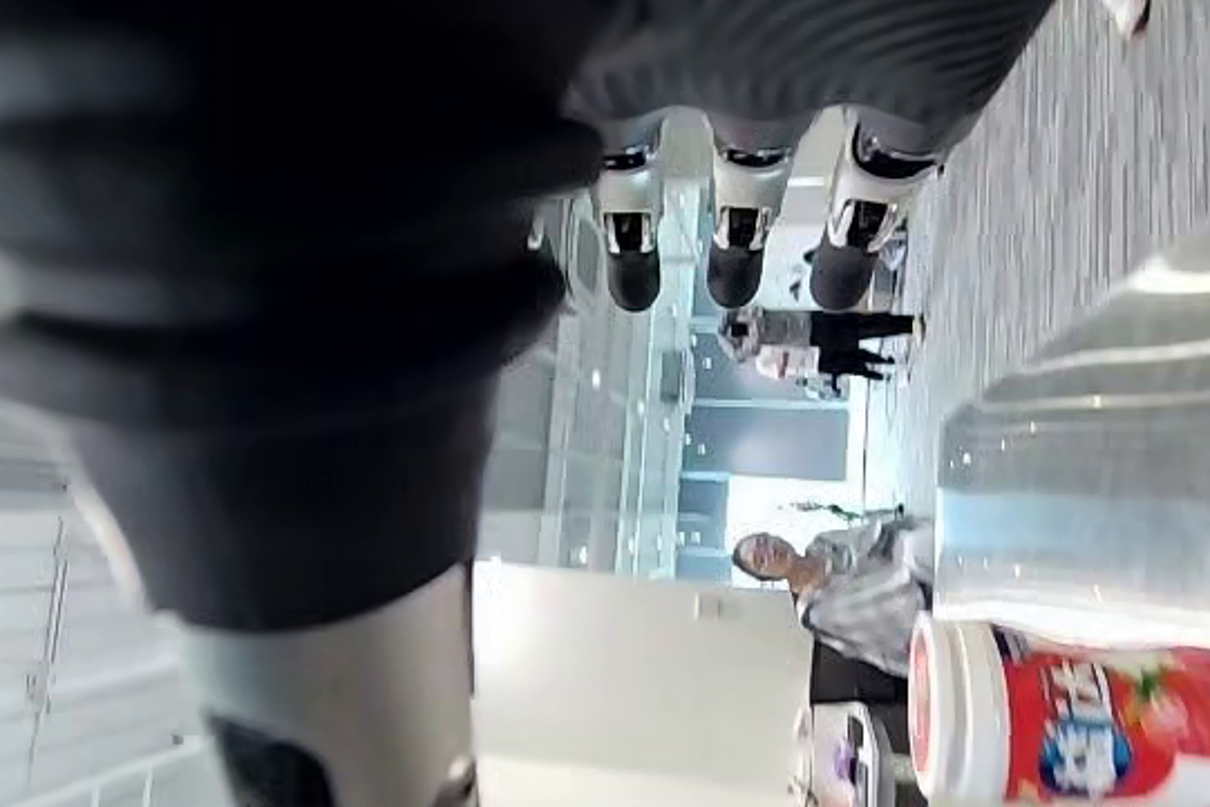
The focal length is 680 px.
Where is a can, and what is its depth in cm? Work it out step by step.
Position in the image: (1018, 720)
Edge pixels: (1076, 802), (1095, 649)
Size in pixels = sqrt((1095 - 1076)^2 + (802 - 649)^2) = 154 px
True size: about 4.4 cm
Distance from the camera = focal length * true size / size in pixels = 680 * 4.4 / 154 = 19.4 cm
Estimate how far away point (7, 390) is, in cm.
5.0
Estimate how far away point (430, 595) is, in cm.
6.5
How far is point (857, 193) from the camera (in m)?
0.145
